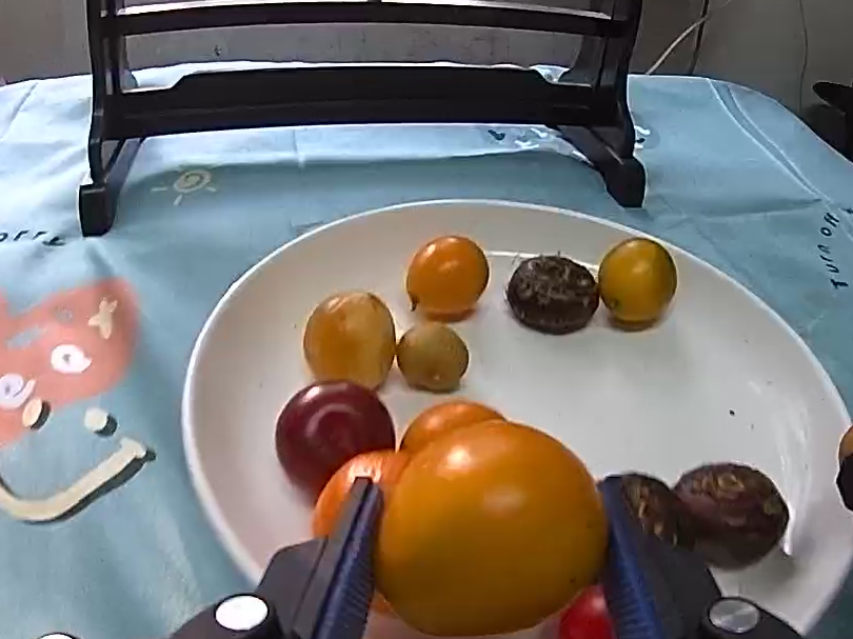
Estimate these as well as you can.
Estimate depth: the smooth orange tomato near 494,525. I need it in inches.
It's about 4.0in away.
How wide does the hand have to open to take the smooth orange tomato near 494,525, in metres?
The smooth orange tomato near 494,525: about 0.039m.
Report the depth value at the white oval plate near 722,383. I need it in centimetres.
28.7cm or so.
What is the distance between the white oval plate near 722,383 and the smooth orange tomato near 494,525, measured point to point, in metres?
Approximately 0.215m.
